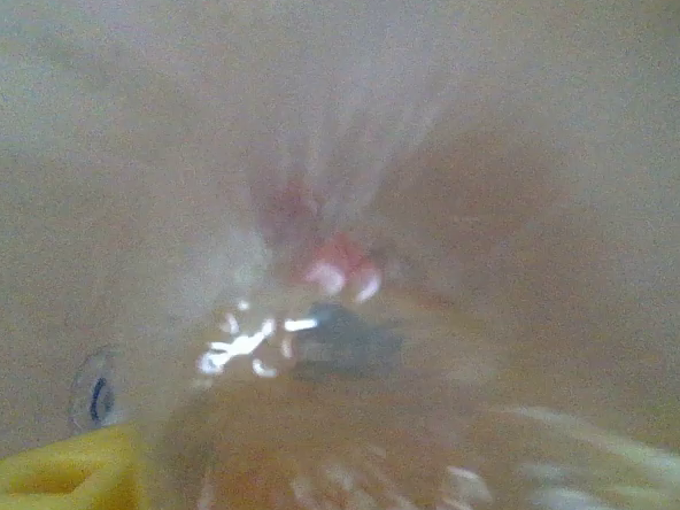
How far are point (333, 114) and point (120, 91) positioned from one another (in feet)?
0.419

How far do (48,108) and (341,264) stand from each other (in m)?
0.212

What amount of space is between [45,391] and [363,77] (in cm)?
25.6

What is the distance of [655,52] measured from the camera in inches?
10.62

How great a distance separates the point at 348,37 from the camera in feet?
0.891

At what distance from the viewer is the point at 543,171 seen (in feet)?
0.866

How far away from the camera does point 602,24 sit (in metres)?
0.272

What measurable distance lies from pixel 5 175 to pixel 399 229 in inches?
9.31

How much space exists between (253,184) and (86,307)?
0.141 m

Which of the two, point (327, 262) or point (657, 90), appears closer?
point (327, 262)

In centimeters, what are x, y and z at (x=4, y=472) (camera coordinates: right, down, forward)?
(-5.0, 3.3, 6.8)

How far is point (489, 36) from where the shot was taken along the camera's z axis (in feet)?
0.890

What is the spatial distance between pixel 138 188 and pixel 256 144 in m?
0.074

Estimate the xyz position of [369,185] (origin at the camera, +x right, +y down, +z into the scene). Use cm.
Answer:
(1.2, -2.9, 18.9)

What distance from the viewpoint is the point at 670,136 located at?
0.871ft

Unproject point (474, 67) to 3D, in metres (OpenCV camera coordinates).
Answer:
(0.081, -0.113, 0.270)

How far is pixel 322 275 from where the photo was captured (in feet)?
0.606

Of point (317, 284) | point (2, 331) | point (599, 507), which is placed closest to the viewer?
point (599, 507)

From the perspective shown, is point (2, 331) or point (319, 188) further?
point (2, 331)

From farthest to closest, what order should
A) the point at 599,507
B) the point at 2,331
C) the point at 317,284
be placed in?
the point at 2,331 > the point at 317,284 > the point at 599,507

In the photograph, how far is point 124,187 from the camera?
10.41 inches

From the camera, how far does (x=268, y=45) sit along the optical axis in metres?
0.271

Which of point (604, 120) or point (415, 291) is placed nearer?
point (415, 291)
